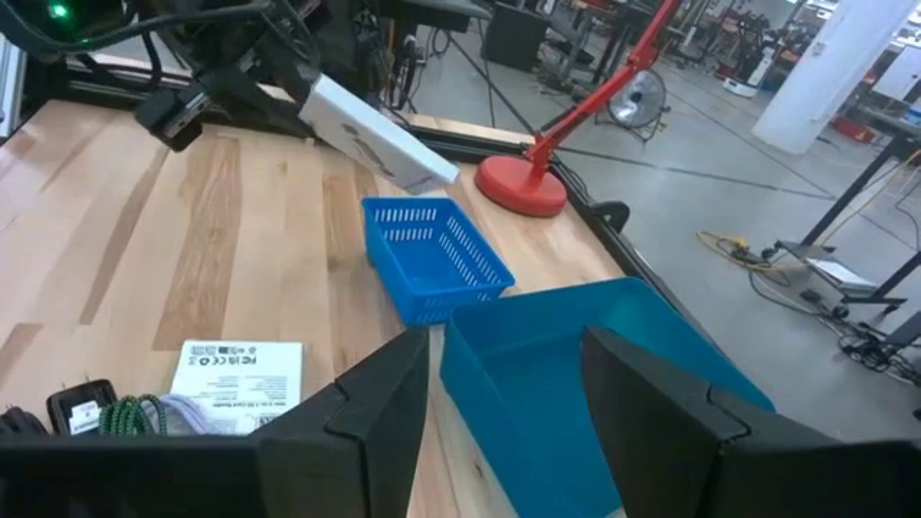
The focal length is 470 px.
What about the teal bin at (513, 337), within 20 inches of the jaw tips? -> yes
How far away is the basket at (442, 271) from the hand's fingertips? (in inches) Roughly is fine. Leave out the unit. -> 17
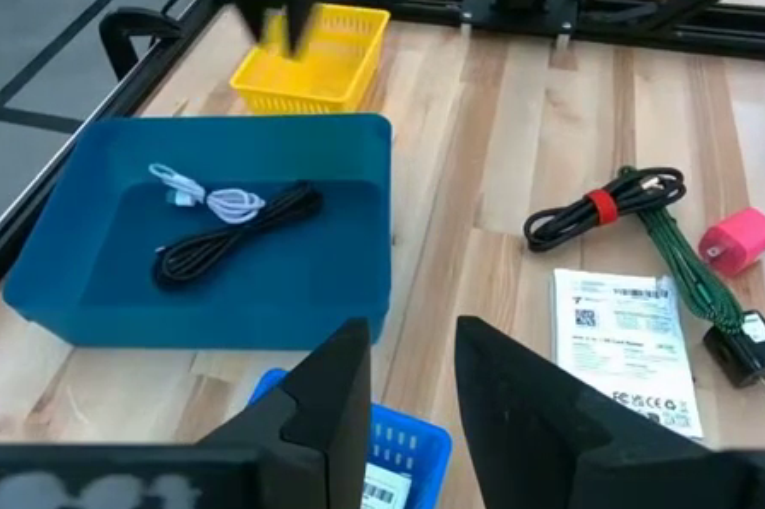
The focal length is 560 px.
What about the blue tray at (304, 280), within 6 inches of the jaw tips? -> no
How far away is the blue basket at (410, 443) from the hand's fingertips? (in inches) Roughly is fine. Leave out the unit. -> 9
